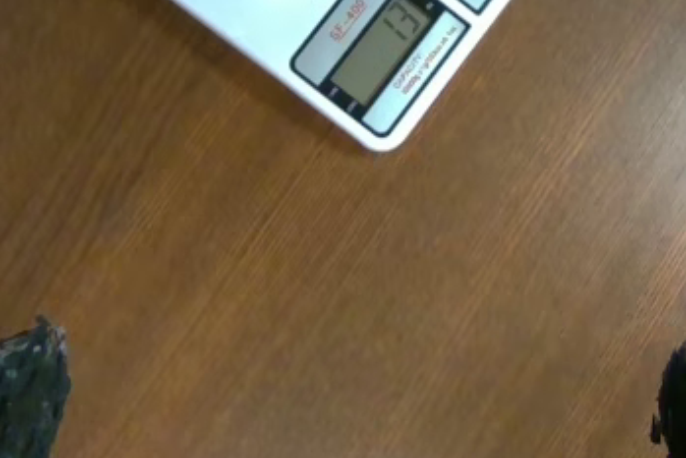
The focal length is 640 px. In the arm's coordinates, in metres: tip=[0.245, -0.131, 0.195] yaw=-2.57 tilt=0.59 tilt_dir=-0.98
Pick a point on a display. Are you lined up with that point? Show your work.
Display: pixel (378, 44)
Going straight down, the gripper lands at: (379, 276)
Error right in the picture ≈ -0.001 m
Error up in the picture ≈ 0.105 m
Picture right, in the arm's axes = (cos(yaw), sin(yaw)) = (cos(-2.57), sin(-2.57)) = (-0.841, -0.541)
Picture up, in the arm's axes = (-sin(yaw), cos(yaw)) = (0.541, -0.841)
Move = error right × picture right + error up × picture up = -0.001 × (-0.841, -0.541) + 0.105 × (0.541, -0.841) = (0.058, -0.088) m
Target = tip + move = (0.245, -0.131) + (0.058, -0.088) = (0.303, -0.219) m
Length of the move = √(0.058² + (-0.088)²) = 0.105 m
Lined up (within 0.02 m)? 0.105 ≥ 0.02, so no
